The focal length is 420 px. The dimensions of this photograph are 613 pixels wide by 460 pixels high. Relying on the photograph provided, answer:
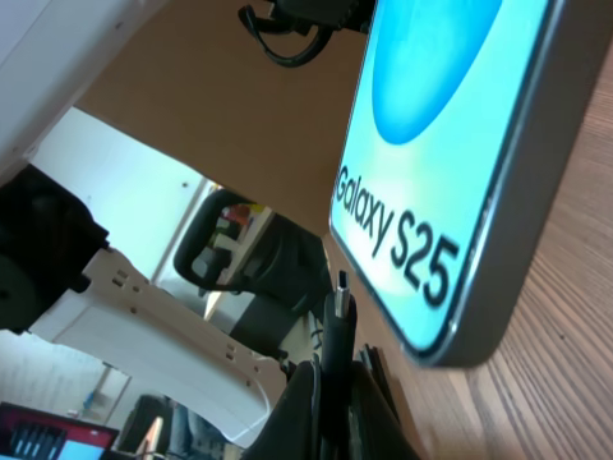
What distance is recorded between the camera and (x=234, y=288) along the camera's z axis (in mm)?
1824

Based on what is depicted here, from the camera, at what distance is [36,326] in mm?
276

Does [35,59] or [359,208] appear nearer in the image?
[359,208]

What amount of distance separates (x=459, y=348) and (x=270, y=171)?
82.6cm

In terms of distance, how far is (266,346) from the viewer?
104.11 inches

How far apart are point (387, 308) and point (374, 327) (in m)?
0.532

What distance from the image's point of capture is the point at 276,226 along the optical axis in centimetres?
176.0

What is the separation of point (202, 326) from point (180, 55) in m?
0.594

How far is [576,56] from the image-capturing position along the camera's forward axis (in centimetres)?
3.7

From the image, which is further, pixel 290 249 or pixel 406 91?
pixel 290 249

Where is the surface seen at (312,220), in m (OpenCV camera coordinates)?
(0.014, -0.021, 0.898)

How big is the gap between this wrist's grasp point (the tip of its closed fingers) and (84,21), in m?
0.215

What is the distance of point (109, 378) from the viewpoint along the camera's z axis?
2934mm

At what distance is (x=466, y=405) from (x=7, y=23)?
0.428 m

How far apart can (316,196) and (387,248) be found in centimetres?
81.4

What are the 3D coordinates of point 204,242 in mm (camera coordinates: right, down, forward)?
(-363, 44, 1528)

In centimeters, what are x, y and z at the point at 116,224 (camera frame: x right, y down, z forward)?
(-111.5, -3.4, 252.4)

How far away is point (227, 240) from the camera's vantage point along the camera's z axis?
7.606ft

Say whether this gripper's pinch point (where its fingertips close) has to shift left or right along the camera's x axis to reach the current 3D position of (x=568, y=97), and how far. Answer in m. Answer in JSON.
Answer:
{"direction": "right", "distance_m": 0.019}

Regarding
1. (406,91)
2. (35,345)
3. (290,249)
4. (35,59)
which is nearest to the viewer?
(406,91)

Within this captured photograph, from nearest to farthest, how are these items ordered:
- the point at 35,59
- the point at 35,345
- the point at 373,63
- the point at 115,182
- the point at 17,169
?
the point at 373,63, the point at 35,59, the point at 17,169, the point at 115,182, the point at 35,345

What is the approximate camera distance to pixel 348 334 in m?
0.089

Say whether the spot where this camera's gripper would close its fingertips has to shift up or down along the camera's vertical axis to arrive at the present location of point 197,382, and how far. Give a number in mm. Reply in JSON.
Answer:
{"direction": "down", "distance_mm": 83}

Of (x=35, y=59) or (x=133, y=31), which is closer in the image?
(x=35, y=59)

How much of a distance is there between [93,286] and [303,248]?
1.285 meters

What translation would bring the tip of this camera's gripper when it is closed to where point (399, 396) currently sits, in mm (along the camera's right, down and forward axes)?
(100, 156, 372)

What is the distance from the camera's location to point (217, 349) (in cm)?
33.9
